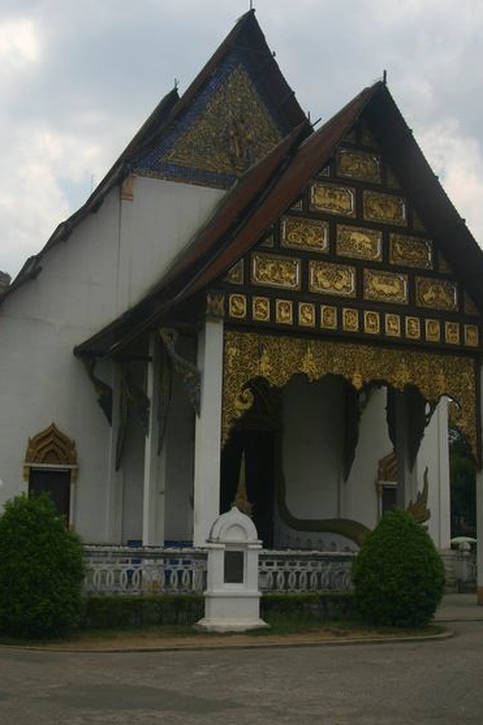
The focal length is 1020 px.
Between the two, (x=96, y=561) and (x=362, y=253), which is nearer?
(x=96, y=561)

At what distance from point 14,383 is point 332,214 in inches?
304

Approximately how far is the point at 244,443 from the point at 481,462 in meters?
5.70

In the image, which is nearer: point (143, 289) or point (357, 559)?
point (357, 559)

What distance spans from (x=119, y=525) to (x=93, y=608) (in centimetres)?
703

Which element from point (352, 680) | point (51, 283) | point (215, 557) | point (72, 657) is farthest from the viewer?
point (51, 283)

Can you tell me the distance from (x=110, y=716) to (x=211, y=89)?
18935 millimetres

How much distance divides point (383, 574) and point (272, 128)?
1345 centimetres

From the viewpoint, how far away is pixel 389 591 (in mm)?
14919

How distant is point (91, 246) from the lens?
22735mm

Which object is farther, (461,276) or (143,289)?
(143,289)

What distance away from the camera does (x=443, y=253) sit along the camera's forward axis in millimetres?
19216

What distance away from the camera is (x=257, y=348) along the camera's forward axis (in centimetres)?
1736

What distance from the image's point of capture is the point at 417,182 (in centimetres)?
1900

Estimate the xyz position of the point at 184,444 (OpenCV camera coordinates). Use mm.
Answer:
(-1205, 1725, 21483)

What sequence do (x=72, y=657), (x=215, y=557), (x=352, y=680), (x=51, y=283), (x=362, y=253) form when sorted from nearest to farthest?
(x=352, y=680) < (x=72, y=657) < (x=215, y=557) < (x=362, y=253) < (x=51, y=283)

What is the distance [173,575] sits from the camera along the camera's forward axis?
15.5 metres

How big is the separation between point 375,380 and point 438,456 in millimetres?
8233

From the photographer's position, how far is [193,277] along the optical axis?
18.9 m

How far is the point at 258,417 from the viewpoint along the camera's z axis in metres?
22.7

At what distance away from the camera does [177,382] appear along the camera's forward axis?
19.9m

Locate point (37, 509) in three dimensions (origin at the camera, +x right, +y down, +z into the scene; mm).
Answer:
(-2872, 2067, 14342)

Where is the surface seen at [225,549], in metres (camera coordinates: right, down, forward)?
(-0.23, 2.78, 15.11)
